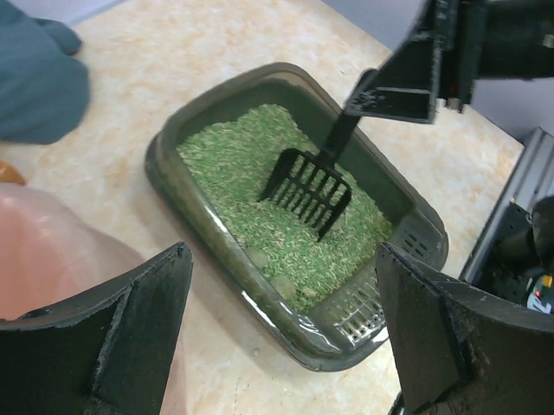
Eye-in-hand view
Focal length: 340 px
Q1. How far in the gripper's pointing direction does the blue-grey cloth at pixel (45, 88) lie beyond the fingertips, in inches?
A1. 11.4

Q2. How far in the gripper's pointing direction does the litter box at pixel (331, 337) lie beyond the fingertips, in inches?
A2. 1.4

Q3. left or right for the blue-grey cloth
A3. left

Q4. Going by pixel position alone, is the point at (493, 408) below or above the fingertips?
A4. below

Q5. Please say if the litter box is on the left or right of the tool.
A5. right

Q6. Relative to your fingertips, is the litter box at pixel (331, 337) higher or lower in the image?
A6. lower

